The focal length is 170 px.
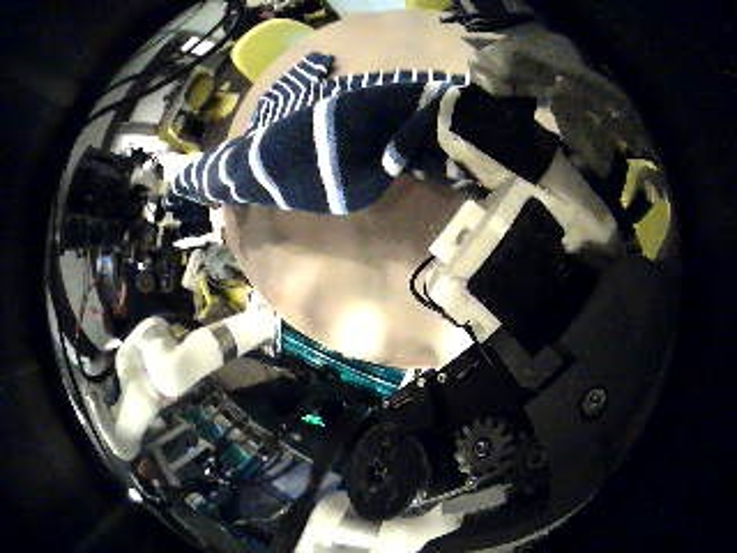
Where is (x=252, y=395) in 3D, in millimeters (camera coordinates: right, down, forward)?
(-262, 293, 312)

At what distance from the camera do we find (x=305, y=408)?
27.8 centimetres

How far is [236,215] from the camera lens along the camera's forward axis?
350 mm

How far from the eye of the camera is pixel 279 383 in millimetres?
412

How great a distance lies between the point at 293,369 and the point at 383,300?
0.37 m

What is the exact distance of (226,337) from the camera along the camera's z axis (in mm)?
297

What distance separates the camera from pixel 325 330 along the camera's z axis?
0.30m

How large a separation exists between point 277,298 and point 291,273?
0.07m

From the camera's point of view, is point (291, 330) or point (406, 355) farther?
point (291, 330)

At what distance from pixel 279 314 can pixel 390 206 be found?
0.966 ft

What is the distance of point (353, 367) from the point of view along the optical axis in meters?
0.36

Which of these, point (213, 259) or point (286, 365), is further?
point (213, 259)

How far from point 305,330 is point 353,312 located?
115mm

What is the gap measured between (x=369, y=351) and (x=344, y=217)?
21.7 cm

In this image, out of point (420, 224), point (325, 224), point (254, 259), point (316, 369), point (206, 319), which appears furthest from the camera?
point (206, 319)

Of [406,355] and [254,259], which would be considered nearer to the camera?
[406,355]

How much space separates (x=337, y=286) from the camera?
0.28 metres

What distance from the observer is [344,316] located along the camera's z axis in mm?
279

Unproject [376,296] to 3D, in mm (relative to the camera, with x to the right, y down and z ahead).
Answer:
(21, 36, 255)

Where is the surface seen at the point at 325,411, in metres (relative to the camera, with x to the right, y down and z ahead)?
(-0.086, 0.327, 0.334)

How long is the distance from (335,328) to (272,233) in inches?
8.44

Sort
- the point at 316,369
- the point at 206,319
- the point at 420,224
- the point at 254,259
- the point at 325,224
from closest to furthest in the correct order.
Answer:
the point at 420,224 → the point at 325,224 → the point at 254,259 → the point at 316,369 → the point at 206,319

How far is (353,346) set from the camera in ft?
0.92
